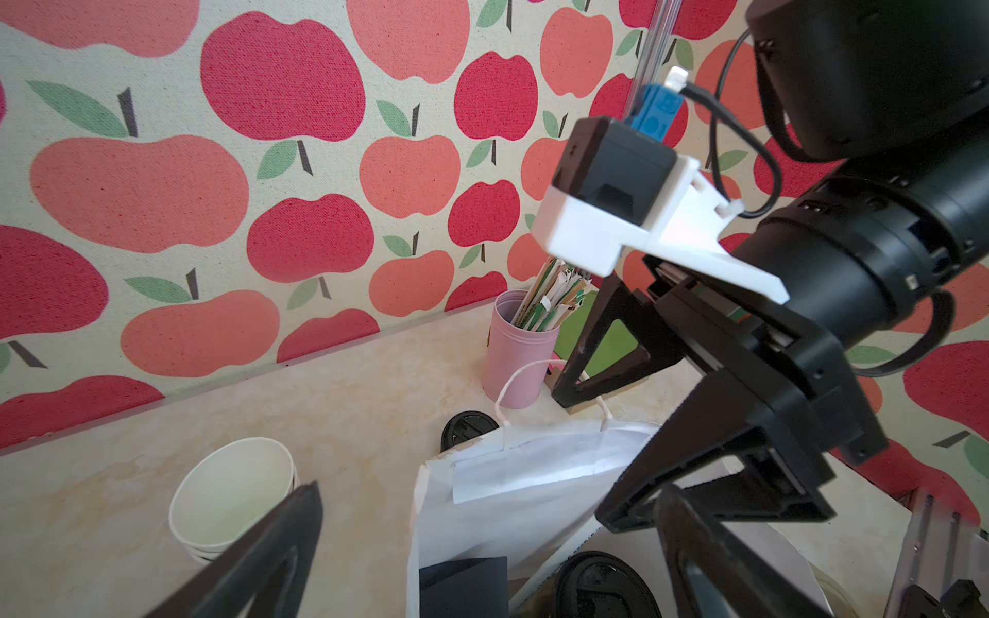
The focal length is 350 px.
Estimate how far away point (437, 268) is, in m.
0.727
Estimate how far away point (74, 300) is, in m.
0.420
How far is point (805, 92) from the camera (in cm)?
12.7
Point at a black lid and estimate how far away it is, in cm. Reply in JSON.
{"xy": [599, 586], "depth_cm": 28.6}
